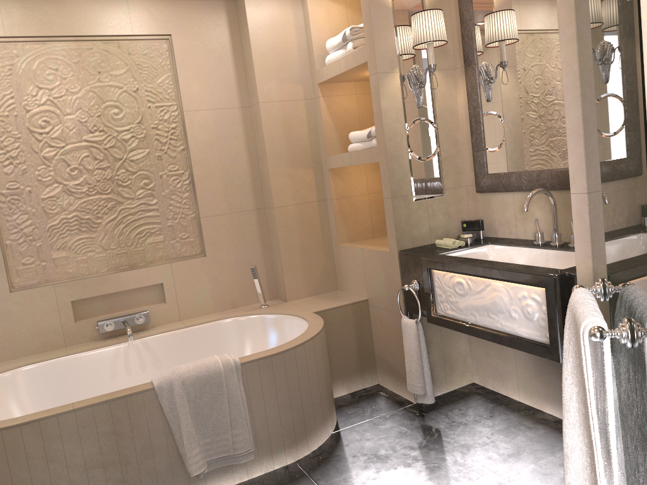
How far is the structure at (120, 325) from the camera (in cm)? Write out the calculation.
Opposite edges: (99, 331), (149, 320)
Actual size ≈ 29.2 cm
Apparent size = sqrt((149 - 99)^2 + (331 - 320)^2) = 51 px
Focal length ≈ 560 px
Depth = focal length * actual size / apparent size = 560 * 29.2 / 51 = 320.6 cm
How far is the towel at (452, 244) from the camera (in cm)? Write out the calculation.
Opposite edges: (435, 241), (465, 245)
Actual size ≈ 15.8 cm
Apparent size = sqrt((465 - 435)^2 + (245 - 241)^2) = 30 px
Depth = focal length * actual size / apparent size = 560 * 15.8 / 30 = 294.9 cm
